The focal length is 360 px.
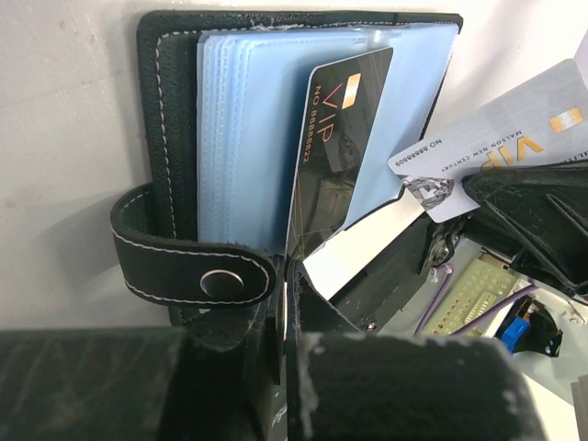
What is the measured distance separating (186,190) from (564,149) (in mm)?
176

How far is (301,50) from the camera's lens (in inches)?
3.90

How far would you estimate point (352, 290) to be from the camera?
26.4 centimetres

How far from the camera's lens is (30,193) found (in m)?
0.077

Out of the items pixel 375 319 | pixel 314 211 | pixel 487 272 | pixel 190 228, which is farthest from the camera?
pixel 487 272

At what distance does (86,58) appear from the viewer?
0.073m

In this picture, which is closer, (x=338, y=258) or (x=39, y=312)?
(x=39, y=312)

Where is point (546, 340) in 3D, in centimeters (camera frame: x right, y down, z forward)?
(185.0, 86.8, 264.9)

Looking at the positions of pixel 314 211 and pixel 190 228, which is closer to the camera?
pixel 190 228

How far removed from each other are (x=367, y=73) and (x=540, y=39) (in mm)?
280

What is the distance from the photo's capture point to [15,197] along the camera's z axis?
0.248ft

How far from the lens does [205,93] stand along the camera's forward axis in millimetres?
90

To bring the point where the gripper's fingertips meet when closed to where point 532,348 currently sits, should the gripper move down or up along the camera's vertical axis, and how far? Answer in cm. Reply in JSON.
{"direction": "down", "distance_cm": 91.4}

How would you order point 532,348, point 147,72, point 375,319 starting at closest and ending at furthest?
point 147,72, point 375,319, point 532,348

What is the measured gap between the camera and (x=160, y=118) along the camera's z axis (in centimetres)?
9.0

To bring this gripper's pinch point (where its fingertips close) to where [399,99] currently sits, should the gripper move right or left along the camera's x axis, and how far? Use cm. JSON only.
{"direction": "right", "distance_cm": 5.0}

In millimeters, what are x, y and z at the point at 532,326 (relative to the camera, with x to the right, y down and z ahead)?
(1784, 781, 2706)

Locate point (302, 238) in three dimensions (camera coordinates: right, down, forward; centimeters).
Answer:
(0.2, 0.6, 14.9)

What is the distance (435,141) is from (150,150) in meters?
0.145

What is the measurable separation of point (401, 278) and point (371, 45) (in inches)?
10.60

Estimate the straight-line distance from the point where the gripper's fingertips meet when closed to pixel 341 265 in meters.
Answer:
0.088

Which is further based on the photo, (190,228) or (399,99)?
(399,99)

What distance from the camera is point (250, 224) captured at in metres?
0.123

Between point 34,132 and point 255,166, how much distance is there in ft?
0.182

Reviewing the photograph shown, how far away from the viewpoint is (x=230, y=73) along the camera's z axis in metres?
0.088

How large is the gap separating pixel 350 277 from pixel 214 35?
19.5 cm

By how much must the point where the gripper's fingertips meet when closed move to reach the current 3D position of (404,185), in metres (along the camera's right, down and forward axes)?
(0.067, -0.039, 0.060)
